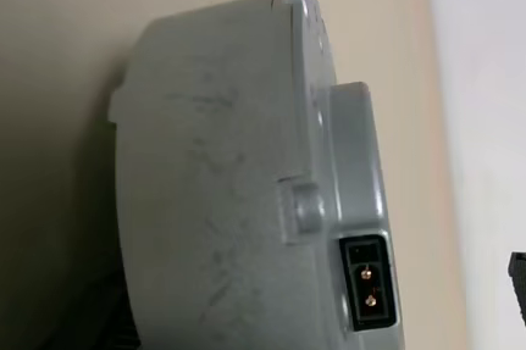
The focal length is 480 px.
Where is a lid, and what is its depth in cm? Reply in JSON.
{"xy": [249, 242], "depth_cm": 6.5}
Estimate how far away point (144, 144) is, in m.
0.07
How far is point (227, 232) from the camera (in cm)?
6.5
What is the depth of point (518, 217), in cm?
53.9
